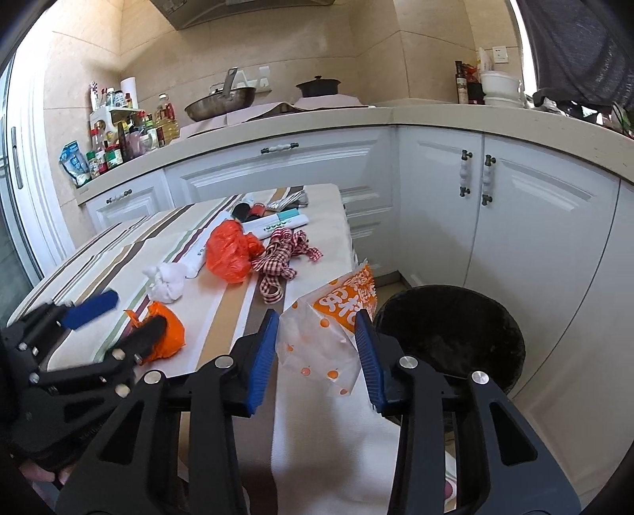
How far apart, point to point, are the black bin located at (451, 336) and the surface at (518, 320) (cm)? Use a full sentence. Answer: The estimated distance from the surface at (518, 320) to the black bin located at (451, 336) is 19.0 cm.
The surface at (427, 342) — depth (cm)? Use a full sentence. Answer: The camera is separated from the surface at (427, 342) by 45.3 cm.
